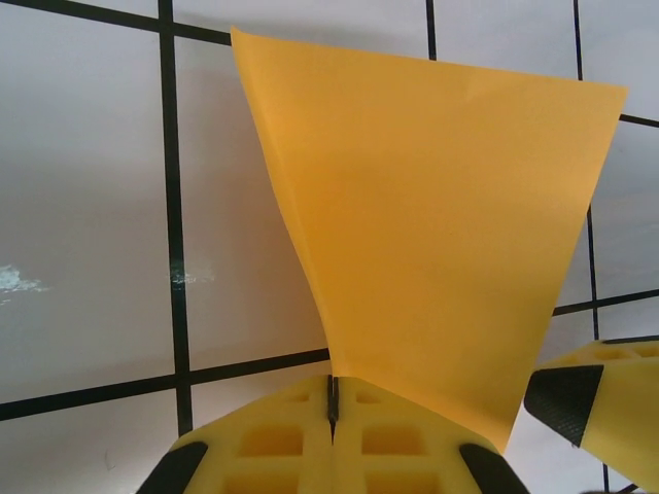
Question: camera distance: the point at [623, 408] less than the point at [50, 75]?
A. Yes
B. No
Answer: B. No

Question: Give me the depth of the paper seen at [432, 226].
A. 0.119 m
B. 0.075 m
Answer: A. 0.119 m

Question: From this vantage point, how far off is the point at [394, 435]?
A. 0.044 m
B. 0.072 m
Answer: B. 0.072 m

Question: Can you tell how far the point at [356, 452] is from the camera?
A. 0.109 m
B. 0.062 m
Answer: B. 0.062 m

Question: Work out how far the point at [400, 95] is from the camera's viewpoint.
A. 0.210 m
B. 0.117 m
Answer: B. 0.117 m

